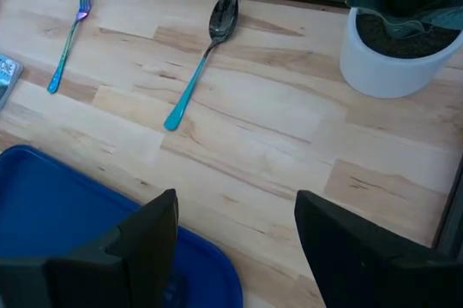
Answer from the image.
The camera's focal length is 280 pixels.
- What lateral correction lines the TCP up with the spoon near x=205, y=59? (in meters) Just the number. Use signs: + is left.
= +0.023
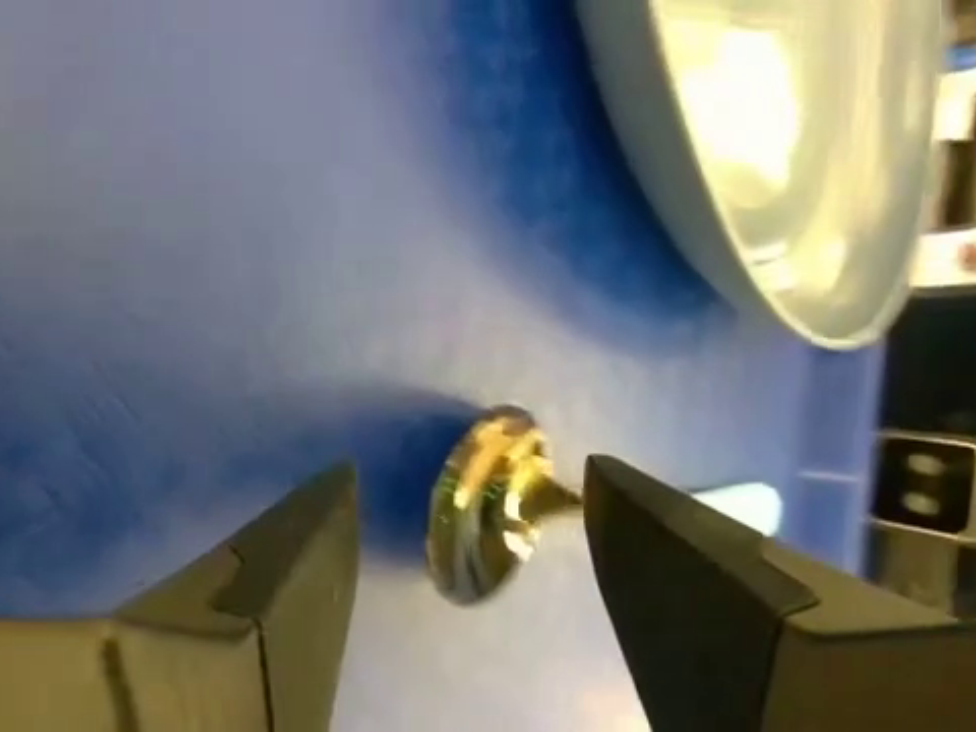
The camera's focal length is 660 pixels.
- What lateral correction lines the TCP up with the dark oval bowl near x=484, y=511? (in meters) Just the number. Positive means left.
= -0.005
